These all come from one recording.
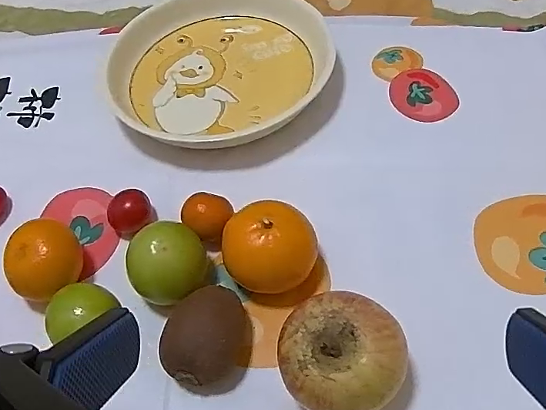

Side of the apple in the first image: left.
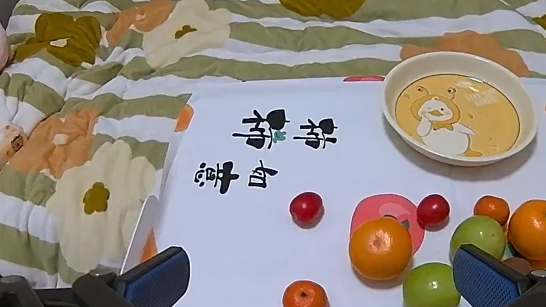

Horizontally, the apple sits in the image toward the right.
